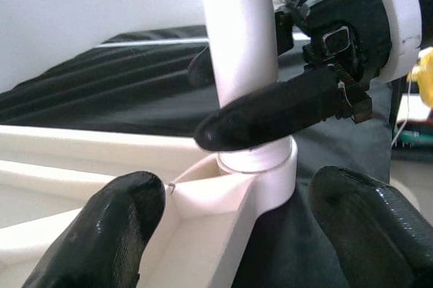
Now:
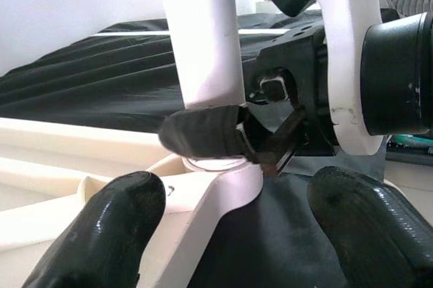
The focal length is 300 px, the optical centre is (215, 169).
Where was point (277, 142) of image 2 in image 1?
moved
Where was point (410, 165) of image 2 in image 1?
[417, 164]
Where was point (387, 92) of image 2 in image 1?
moved
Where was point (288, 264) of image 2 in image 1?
[316, 265]
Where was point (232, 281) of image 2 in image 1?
[261, 284]
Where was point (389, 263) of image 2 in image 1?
on the gripper
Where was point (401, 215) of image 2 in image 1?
on the gripper
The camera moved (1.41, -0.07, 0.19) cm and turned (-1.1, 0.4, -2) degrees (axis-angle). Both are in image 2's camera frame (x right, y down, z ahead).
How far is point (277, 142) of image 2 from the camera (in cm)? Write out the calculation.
In image 1: it moved, so can't triangulate
Estimated depth ≈ 13.0 cm
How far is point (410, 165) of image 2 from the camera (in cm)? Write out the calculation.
In image 1: (417, 164)
Lens distortion: small
Without the rotation = (417, 164) rotated by (1.1, -0.4, 2) degrees = (414, 165)
Parallax in x = 414 - 410 = 4 px, too small to triangulate
Estimated depth ≈ 89.2 cm
